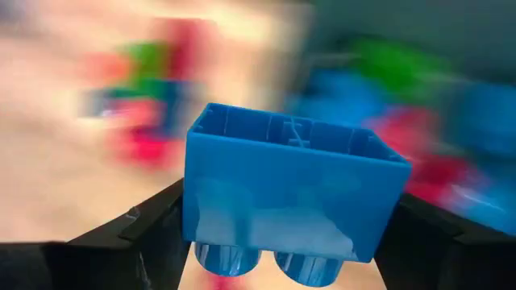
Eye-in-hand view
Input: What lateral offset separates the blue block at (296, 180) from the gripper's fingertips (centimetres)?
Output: right 0.1cm
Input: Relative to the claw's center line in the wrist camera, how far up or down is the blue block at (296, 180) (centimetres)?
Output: up 1.9cm
